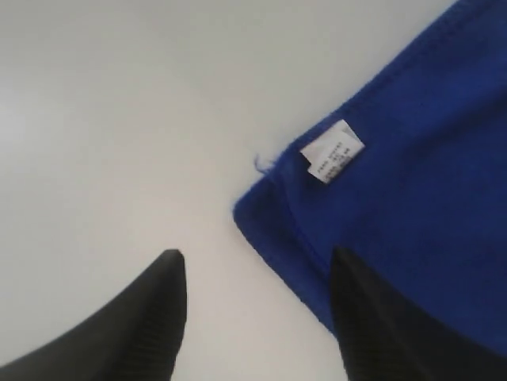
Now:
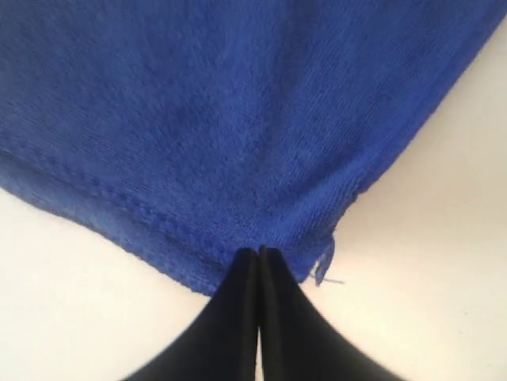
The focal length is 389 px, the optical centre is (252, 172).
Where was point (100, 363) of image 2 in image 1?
out of view
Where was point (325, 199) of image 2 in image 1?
out of view
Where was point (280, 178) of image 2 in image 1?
out of view
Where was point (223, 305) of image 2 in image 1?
on the gripper
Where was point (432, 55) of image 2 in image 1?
out of view
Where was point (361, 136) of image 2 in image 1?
out of view
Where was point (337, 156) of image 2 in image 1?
out of view
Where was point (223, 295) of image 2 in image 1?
on the gripper
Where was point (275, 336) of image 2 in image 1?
on the gripper
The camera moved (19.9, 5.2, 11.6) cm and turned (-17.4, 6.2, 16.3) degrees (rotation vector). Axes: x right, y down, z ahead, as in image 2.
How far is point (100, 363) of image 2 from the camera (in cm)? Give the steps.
In image 1: out of view, so can't triangulate
Estimated depth ≈ 16.9 cm
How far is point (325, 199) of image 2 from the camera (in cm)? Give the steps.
In image 1: out of view, so can't triangulate
Estimated depth ≈ 13.5 cm
